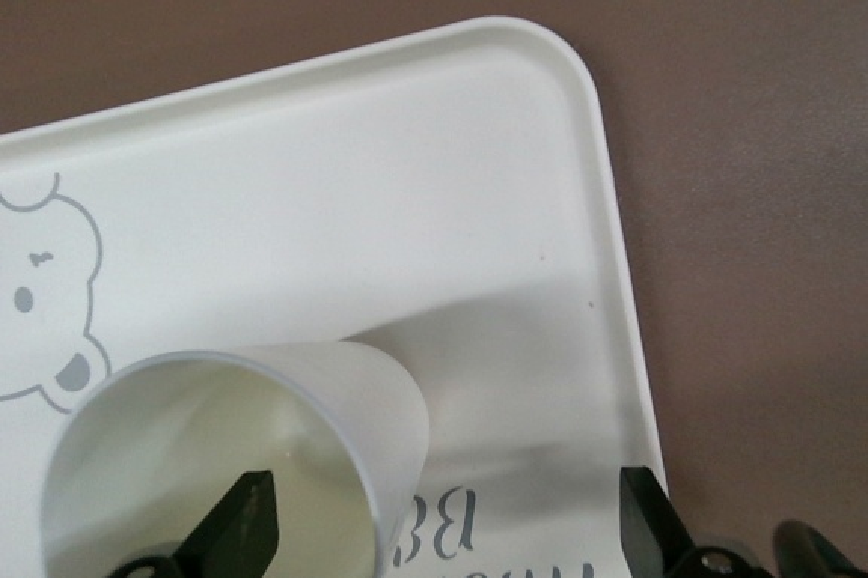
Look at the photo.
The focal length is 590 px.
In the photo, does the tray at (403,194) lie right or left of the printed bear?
right
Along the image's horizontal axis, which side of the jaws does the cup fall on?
left
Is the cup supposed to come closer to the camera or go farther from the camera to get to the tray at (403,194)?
farther
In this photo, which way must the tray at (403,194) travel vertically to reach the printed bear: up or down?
down
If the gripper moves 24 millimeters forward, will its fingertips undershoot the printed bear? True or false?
true
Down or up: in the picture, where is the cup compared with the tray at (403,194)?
down
